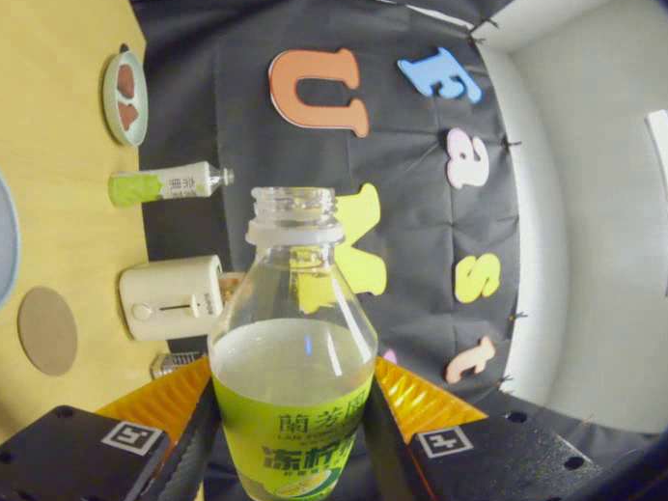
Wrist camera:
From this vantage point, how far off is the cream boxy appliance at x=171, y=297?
44.2 centimeters
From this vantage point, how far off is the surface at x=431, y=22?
88.5 centimeters
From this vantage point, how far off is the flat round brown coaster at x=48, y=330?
22.0 centimeters
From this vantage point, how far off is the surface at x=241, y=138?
67.4 centimeters
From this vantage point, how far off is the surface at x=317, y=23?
69.0 centimeters
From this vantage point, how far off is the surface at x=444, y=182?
95.4 centimeters
